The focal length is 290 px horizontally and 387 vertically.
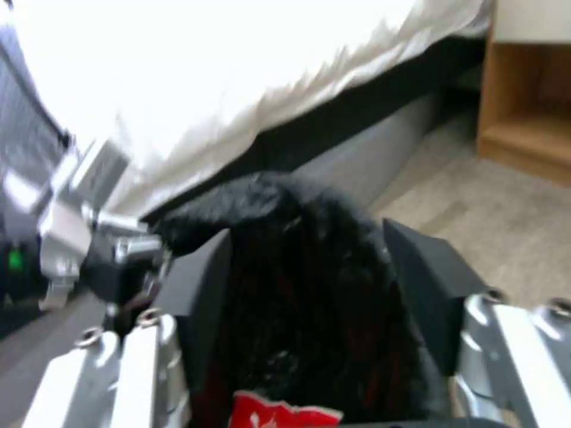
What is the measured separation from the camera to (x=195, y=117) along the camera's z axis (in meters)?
0.51

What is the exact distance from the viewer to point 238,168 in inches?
24.97

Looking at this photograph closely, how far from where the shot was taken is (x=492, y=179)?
844 mm

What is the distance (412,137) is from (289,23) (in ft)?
2.00

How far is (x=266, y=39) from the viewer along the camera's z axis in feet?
1.77

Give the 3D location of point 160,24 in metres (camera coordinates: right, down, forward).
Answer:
(-0.198, -0.222, 0.464)

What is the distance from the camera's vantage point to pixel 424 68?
82.1 centimetres

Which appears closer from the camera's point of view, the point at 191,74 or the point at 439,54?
the point at 191,74

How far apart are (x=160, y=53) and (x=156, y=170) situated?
5.80 inches

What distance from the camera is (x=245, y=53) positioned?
1.722 feet

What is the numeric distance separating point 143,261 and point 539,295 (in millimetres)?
707

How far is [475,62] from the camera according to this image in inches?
37.29

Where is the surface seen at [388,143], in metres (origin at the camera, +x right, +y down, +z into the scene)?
(0.307, -0.149, 0.873)

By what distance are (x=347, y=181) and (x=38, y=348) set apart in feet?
2.47

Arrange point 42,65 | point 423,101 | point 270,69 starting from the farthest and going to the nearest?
point 423,101
point 270,69
point 42,65

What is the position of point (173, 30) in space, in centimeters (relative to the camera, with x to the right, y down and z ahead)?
(-18.0, -21.9, 47.3)

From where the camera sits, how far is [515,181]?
816 mm

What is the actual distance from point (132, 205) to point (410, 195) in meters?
0.74

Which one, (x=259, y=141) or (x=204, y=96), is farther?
(x=259, y=141)

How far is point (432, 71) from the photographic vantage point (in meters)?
0.85

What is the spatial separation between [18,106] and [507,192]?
1056 millimetres

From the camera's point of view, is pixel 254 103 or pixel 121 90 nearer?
pixel 121 90

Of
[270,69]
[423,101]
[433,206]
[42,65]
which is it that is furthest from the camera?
[423,101]
